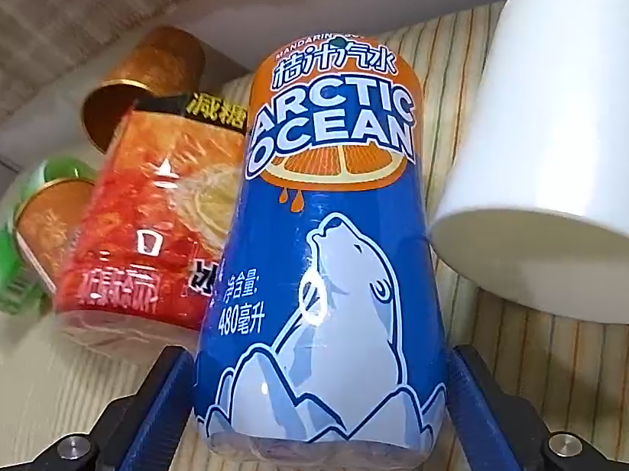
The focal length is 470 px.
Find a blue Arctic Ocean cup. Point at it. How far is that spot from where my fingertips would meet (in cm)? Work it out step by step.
Where the fingertips would meet: pixel (324, 361), depth ~ 12.9 cm
Blue Arctic Ocean cup: pixel (329, 250), depth ~ 10.5 cm
Forward = object depth - fingertip depth = 10.5 - 12.9 = -2.4 cm
Right of the fingertips ~ 0.1 cm
Down from the fingertips ~ -3.2 cm
Total distance = sqrt(forward**2 + right**2 + down**2) = sqrt((-2.4)**2 + 0.1**2 + (-3.2)**2) = 4.0 cm
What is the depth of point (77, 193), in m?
0.238
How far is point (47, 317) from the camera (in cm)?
30.1
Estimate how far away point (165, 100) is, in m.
0.175
